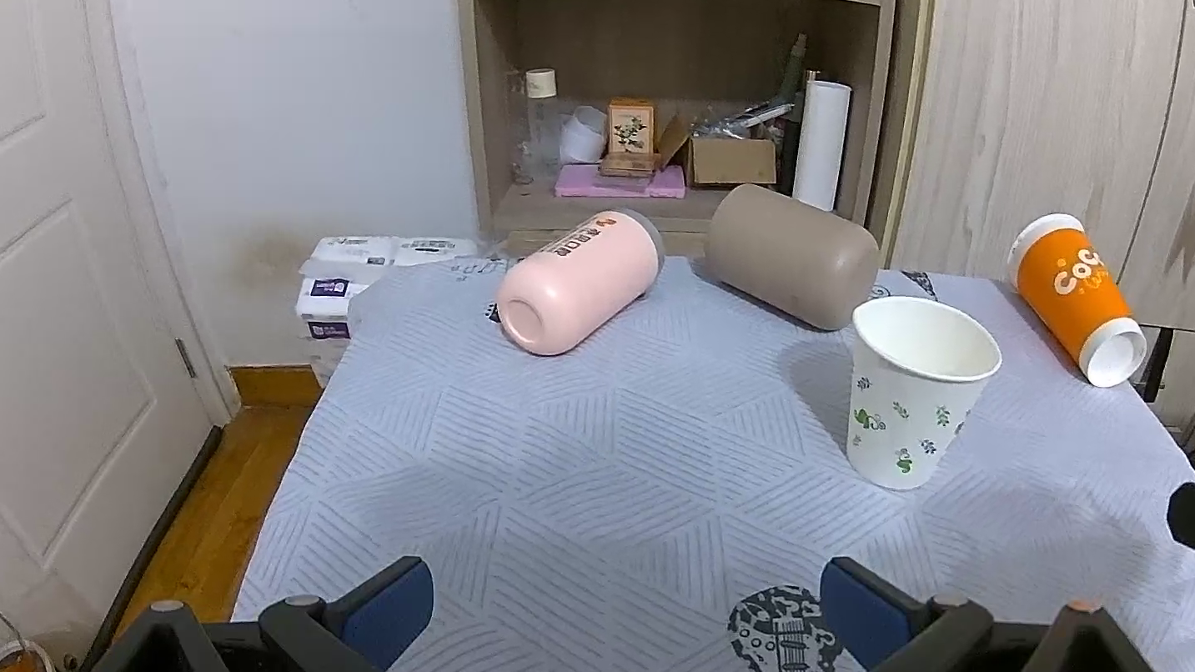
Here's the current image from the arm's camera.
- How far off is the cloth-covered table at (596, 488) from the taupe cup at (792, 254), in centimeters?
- It comes to 20.3 cm.
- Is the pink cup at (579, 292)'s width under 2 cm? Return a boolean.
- false
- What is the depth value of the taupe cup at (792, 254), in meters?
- Roughly 0.383 m from the viewpoint.
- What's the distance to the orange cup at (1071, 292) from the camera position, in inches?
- Roughly 14.9 in.
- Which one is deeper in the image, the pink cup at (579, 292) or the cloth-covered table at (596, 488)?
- Probably the pink cup.
